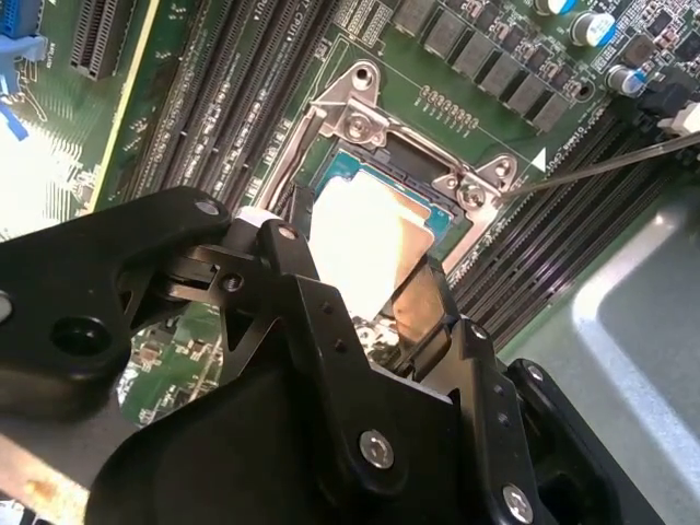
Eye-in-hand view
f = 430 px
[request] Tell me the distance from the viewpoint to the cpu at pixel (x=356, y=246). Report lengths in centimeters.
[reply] Close to 14.4 cm.
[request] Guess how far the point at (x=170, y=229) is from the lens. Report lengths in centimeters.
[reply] Estimated at 8.9 cm.
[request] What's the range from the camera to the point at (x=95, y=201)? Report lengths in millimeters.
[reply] Its depth is about 111 mm.
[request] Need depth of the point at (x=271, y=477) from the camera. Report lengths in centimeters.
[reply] Close to 6.0 cm.
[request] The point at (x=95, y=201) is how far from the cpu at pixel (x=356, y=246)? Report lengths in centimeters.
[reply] It's about 7.6 cm.
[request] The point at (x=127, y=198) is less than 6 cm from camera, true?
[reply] No.
